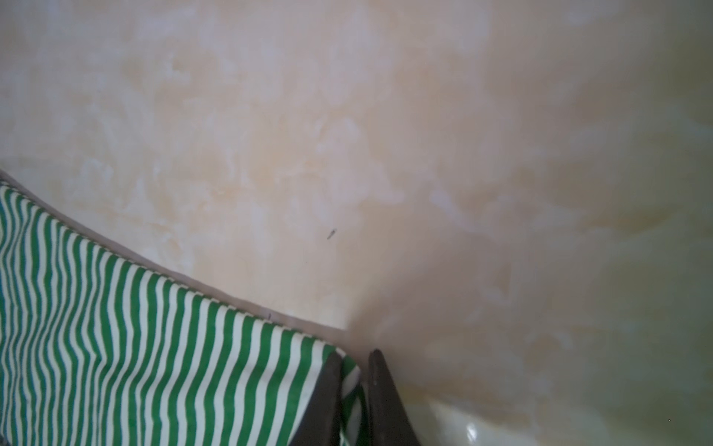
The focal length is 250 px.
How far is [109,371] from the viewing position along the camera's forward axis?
0.457 feet

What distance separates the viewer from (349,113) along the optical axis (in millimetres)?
88

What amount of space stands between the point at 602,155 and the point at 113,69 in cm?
19.4

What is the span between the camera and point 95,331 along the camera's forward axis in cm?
13.9

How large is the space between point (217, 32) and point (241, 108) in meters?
0.03

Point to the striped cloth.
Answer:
(153, 347)

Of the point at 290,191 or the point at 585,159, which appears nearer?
the point at 585,159

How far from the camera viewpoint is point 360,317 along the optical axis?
0.312 ft

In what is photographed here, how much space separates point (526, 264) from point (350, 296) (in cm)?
5.9

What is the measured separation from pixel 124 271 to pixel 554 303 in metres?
0.18

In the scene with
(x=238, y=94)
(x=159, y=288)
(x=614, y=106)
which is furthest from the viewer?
(x=159, y=288)

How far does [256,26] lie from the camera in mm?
94

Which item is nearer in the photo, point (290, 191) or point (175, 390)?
point (290, 191)

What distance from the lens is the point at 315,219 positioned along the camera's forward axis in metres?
0.10

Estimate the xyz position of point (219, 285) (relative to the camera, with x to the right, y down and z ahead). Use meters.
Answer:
(-0.060, 0.027, 0.112)

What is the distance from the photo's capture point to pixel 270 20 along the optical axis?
0.304 ft

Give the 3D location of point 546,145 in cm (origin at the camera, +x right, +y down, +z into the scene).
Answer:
(5.7, -2.1, 7.3)

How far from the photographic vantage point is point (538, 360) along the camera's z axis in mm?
80
